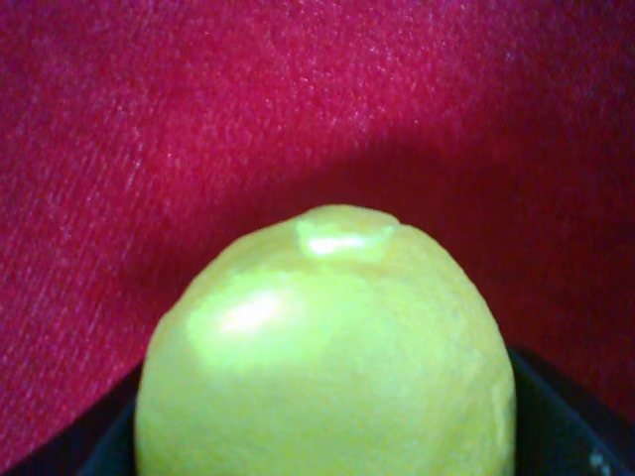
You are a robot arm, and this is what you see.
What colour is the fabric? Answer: The fabric is deep red, with a slightly pinkish tint.
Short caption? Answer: Rounded object on plush fabric
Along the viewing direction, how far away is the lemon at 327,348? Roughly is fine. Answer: About 8 cm from the camera.
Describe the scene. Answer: A smooth, rounded yellow-green object, possibly a lemon, fills the lower middle of the view and is cut off by the bottom edge. It rests on a deep red, velvety fabric with a shadow behind it. Dark shapes, probably parts of the gripper, show in the bottom corners.
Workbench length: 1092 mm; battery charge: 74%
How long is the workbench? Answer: The workbench is 1092 mm long.
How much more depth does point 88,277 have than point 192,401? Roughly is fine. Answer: Just about 6 cm.
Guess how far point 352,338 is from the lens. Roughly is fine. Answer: I'd estimate 8 cm.
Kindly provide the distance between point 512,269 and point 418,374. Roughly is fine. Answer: Best guess: 6 cm.
